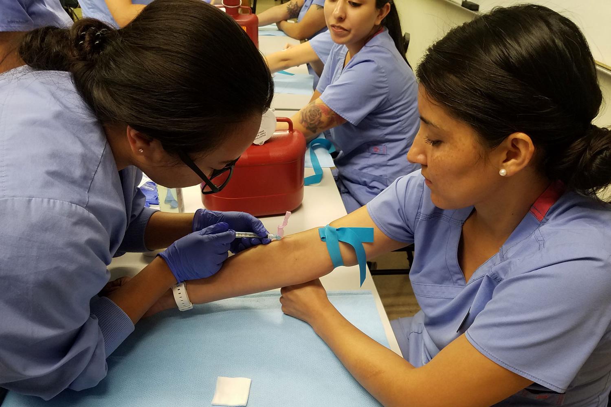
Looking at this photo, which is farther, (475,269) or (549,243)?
(475,269)

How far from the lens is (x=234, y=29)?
765 mm

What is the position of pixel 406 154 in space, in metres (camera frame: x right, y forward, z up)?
(0.41, 1.76, 0.20)

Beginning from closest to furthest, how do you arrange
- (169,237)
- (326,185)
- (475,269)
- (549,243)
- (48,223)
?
(48,223)
(549,243)
(475,269)
(169,237)
(326,185)

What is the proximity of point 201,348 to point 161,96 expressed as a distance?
0.51 m

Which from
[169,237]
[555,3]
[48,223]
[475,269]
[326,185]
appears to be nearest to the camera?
[48,223]

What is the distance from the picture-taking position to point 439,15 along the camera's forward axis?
3215 millimetres

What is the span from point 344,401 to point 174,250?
0.49m

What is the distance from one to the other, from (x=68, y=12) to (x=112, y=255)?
3.41m

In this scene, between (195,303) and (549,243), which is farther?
(195,303)

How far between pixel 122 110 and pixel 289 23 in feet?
8.56

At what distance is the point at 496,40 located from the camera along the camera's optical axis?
750 mm

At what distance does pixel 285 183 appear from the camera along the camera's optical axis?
130 centimetres

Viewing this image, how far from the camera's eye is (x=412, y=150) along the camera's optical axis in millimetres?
899

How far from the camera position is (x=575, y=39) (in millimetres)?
744

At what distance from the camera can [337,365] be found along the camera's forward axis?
89cm

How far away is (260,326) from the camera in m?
0.97

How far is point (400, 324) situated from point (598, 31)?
1364 mm

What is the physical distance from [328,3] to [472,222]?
124 cm

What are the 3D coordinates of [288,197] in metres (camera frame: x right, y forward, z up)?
(-0.05, 1.33, 0.02)

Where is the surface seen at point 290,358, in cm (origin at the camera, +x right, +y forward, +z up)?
(-3, 89, -32)

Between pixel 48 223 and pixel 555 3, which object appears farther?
pixel 555 3

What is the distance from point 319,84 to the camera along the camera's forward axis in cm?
205
